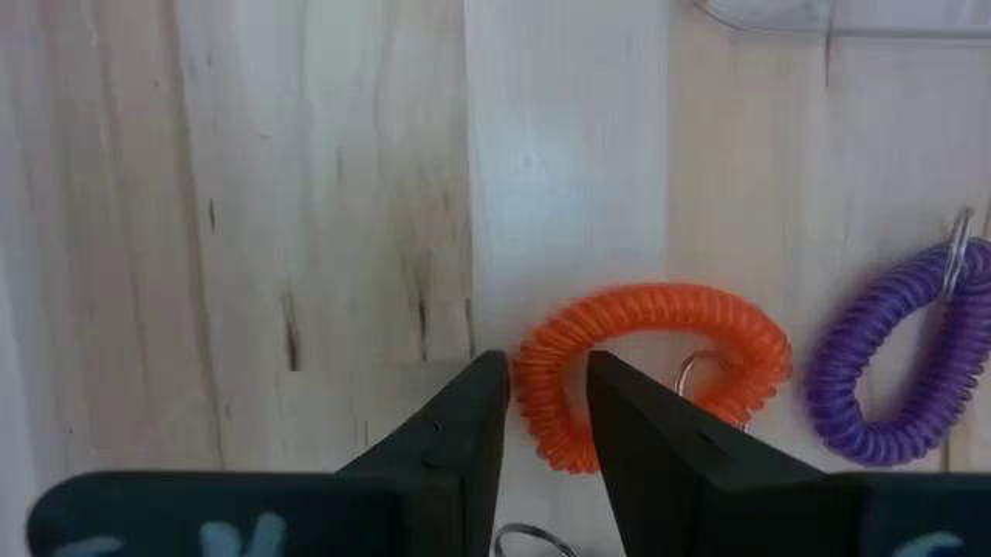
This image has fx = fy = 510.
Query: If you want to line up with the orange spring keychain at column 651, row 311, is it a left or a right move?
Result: right
